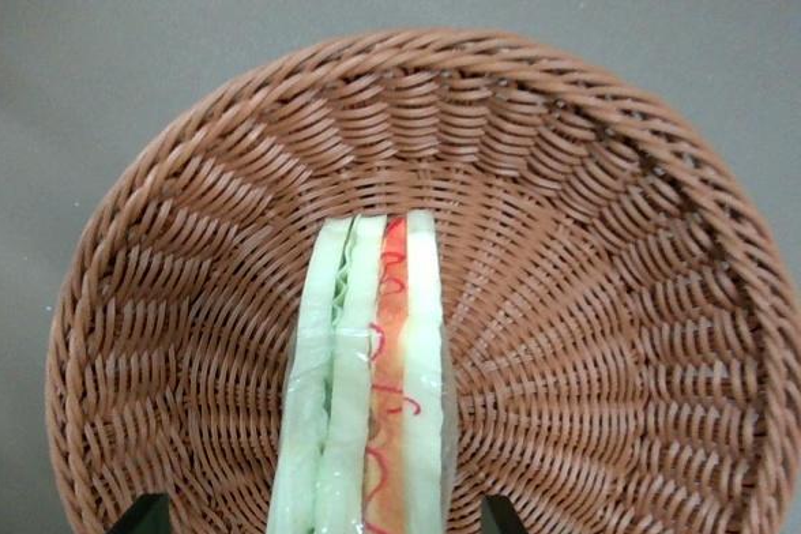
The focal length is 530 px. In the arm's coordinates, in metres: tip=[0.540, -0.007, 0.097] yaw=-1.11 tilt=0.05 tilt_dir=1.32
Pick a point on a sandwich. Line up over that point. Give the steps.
Sandwich: pixel (365, 436)
Where the gripper would land: (329, 503)
Gap right in the image ≈ 0.011 m
Gap up in the image ≈ 0.022 m
Image right, in the arm's axes = (cos(yaw), sin(yaw)) = (cos(-1.11), sin(-1.11)) = (0.445, -0.896)
Image up, in the arm's axes = (-sin(yaw), cos(yaw)) = (0.896, 0.445)
Move = gap right * image right + gap up * image up = 0.011 * (0.445, -0.896) + 0.022 * (0.896, 0.445) = (0.025, 0.000) m
Goal = tip + move = (0.540, -0.007) + (0.025, 0.000) = (0.565, -0.007) m
Distance to move = sqrt(0.025^2 + 0.000^2) = 0.025 m
Lined up to begin with (within 0.02 m)? 0.025 >= 0.02, so no
